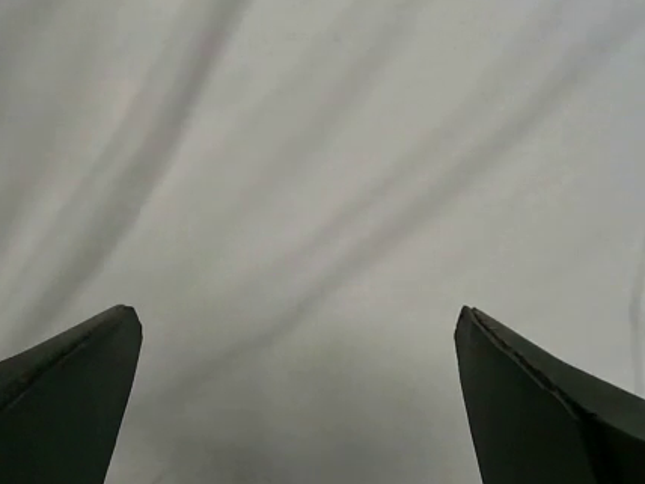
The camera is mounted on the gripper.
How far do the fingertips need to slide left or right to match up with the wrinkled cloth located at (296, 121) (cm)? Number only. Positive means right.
-0.6
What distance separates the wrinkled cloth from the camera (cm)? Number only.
26.0
